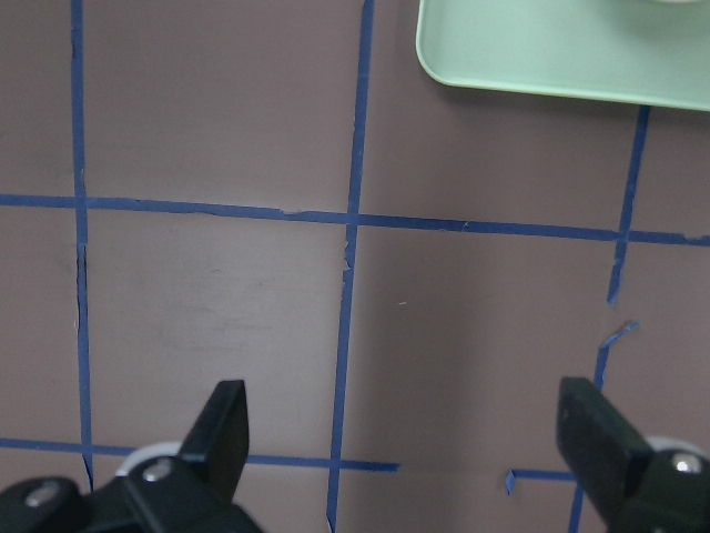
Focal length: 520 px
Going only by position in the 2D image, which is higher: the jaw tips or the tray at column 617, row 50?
The tray at column 617, row 50
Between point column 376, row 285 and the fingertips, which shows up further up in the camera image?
Point column 376, row 285
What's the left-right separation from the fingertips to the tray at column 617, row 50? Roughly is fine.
Right: 189 millimeters
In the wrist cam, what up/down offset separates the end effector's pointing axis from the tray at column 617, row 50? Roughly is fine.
Up: 155 millimeters
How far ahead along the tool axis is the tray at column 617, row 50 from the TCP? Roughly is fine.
Roughly 308 millimeters
